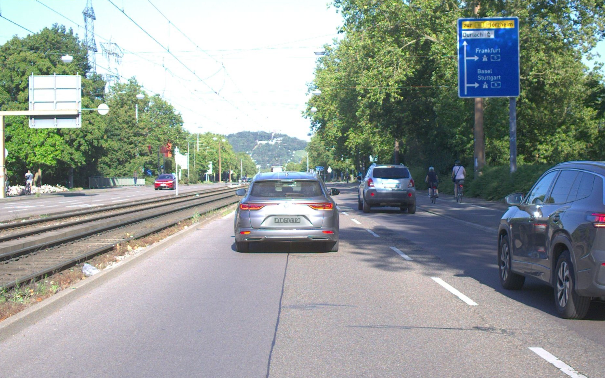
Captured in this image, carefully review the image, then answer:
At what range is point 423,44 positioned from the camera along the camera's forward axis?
64247 mm

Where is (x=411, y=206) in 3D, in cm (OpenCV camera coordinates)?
(373, 58, 3818)

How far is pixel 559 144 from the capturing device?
60634mm

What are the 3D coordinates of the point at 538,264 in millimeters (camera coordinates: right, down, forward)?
(2720, 862, 12845)

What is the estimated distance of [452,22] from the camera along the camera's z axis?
59.2 meters

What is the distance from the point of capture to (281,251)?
1973cm

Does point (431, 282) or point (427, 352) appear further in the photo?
point (431, 282)

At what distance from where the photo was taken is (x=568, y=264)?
37.9 feet

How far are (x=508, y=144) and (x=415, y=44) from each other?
915cm

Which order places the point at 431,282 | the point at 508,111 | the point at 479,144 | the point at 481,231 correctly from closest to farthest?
the point at 431,282
the point at 481,231
the point at 508,111
the point at 479,144

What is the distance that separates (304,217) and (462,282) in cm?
403

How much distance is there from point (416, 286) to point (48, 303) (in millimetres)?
4691

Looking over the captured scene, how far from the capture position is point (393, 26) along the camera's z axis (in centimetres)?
5846

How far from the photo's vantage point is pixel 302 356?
29.7 ft

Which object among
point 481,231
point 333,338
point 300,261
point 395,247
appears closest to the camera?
point 333,338

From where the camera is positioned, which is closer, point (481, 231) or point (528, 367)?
point (528, 367)

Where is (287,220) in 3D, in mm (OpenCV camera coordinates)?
(-250, 514, 18518)

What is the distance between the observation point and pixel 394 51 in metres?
59.2

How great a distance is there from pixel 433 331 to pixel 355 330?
0.75 metres

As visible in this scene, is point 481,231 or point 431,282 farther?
point 481,231

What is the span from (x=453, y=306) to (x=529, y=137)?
55380mm

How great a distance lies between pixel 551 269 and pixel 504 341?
2530 mm

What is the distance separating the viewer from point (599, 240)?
1048 centimetres
